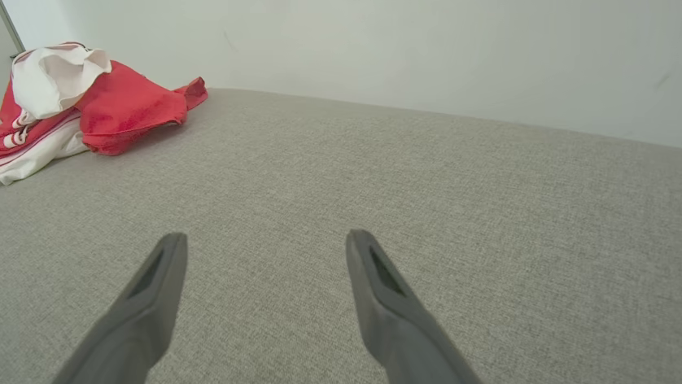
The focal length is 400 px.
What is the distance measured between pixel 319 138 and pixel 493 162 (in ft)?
0.456

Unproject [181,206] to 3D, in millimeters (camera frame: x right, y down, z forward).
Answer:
(-117, 9, 279)

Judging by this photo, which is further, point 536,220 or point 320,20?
point 320,20

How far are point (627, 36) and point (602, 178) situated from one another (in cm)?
25.9

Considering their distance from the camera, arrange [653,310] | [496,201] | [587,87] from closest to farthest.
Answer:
[653,310] < [496,201] < [587,87]

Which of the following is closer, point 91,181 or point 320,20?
point 91,181

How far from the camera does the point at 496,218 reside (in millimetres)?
231

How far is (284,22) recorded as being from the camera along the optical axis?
626 millimetres

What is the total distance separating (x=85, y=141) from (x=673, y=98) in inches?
22.79

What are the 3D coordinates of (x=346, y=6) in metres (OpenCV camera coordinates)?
(0.003, -0.248, 0.567)

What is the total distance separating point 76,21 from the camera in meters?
0.902

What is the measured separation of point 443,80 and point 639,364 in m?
0.444

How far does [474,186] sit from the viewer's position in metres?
0.262

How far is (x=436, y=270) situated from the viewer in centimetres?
20.0

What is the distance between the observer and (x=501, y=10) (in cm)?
48.3

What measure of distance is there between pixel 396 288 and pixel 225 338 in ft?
0.390

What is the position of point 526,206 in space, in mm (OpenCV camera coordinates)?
(101, 9, 239)

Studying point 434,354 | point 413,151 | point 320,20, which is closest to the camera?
point 434,354

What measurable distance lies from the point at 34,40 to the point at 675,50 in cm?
118.0

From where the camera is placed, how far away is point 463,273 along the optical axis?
197 millimetres

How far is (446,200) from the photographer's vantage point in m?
0.249

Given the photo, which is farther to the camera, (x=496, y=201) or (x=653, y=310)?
(x=496, y=201)

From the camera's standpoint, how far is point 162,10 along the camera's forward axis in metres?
0.744
